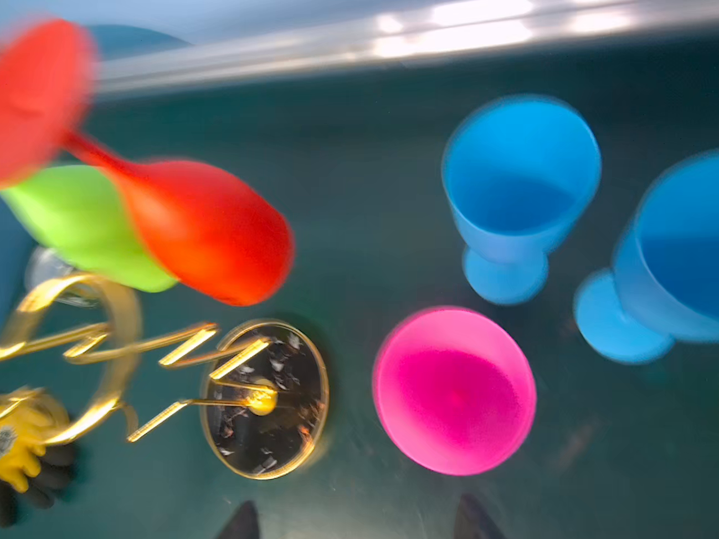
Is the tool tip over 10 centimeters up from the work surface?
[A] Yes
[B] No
A
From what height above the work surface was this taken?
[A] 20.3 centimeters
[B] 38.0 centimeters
B
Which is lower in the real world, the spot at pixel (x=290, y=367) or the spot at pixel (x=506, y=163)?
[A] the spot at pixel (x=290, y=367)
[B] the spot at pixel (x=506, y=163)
A
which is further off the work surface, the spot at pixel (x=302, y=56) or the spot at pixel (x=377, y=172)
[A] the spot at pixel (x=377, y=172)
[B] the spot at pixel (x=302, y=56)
B
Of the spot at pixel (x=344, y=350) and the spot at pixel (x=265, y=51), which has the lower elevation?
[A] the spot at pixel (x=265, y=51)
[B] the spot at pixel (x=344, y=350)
B
